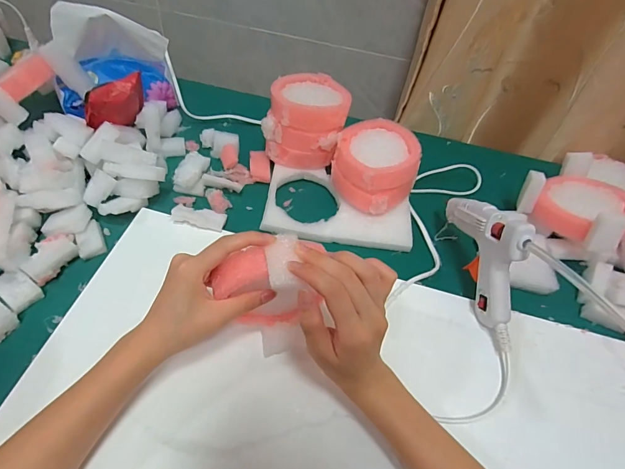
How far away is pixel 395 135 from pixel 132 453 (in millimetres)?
419

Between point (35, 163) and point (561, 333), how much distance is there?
58.6 cm

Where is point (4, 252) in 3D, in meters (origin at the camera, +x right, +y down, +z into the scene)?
(-0.311, 0.018, 0.357)

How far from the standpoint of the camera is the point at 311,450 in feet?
1.02

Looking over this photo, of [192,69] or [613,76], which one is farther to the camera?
[192,69]

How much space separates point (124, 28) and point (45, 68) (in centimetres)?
11.0

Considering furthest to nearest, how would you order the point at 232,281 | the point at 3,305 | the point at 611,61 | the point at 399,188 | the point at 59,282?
the point at 611,61 → the point at 399,188 → the point at 59,282 → the point at 3,305 → the point at 232,281

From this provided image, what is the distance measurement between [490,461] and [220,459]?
22.5 centimetres

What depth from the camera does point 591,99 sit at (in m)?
0.53

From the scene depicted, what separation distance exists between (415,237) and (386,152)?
4.39 inches

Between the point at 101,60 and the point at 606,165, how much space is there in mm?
729

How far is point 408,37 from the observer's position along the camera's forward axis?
2.029 ft

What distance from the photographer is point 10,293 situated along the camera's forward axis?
355 mm

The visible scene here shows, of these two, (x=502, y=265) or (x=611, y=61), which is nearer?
(x=502, y=265)

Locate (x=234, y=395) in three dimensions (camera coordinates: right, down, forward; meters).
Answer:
(-0.069, 0.142, 0.327)

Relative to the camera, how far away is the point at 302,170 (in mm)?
494

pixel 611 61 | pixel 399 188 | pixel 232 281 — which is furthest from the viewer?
pixel 611 61

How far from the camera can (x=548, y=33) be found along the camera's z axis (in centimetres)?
52.6

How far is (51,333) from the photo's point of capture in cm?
34.1

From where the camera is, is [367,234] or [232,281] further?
[367,234]

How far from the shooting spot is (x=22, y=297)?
0.35 m

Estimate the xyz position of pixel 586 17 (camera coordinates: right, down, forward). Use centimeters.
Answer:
(33.7, -26.8, 49.2)

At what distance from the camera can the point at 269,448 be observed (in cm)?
30.7
